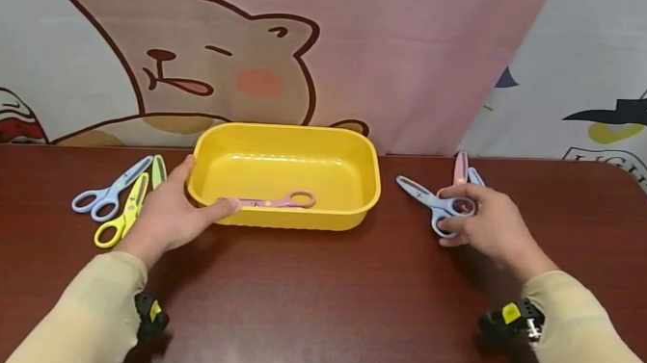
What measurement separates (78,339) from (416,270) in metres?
0.384

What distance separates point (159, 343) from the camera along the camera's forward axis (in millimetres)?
485

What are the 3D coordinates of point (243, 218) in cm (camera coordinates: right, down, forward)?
(-10.3, 5.1, 58.0)

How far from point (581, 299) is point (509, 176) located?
13.53 inches

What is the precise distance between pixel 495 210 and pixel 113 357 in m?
0.406

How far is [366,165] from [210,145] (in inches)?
8.83

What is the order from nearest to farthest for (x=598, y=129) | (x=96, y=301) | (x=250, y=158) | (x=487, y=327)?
1. (x=96, y=301)
2. (x=487, y=327)
3. (x=250, y=158)
4. (x=598, y=129)

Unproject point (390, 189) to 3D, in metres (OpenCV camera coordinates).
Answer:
(0.096, 0.012, 0.671)

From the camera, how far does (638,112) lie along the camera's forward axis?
67.7 cm

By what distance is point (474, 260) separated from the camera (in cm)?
60.5

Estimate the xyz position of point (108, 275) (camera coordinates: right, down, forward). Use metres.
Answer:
(-0.187, 0.090, 0.390)

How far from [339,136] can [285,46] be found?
0.172 meters

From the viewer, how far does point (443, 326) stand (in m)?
0.537

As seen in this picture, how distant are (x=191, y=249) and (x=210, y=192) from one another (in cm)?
9.7

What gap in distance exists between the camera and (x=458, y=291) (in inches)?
22.54

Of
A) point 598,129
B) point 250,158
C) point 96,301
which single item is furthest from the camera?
point 598,129

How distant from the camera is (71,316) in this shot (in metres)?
0.361

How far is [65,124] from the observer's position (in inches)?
25.33

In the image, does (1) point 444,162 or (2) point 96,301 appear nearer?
(2) point 96,301

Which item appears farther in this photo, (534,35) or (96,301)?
(534,35)

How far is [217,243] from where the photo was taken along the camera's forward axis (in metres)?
0.570

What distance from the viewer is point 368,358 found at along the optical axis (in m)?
0.502

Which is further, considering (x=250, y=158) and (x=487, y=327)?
(x=250, y=158)
